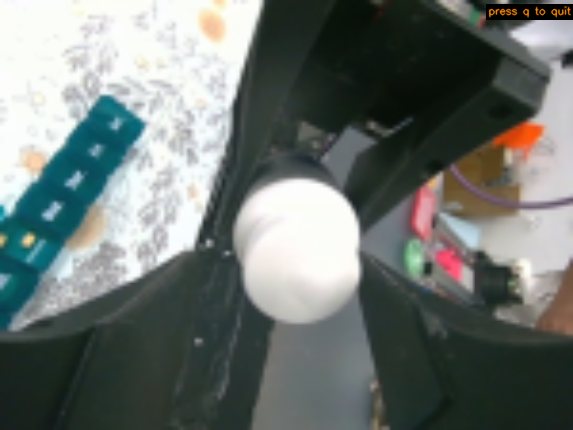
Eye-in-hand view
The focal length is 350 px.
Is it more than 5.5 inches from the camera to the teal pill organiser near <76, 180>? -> yes
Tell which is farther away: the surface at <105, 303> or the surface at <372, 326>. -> the surface at <372, 326>
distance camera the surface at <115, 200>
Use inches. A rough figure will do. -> ~12 inches
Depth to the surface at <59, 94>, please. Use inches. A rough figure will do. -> ~11 inches
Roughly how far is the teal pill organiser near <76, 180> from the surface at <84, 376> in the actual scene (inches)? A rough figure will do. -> ~9 inches
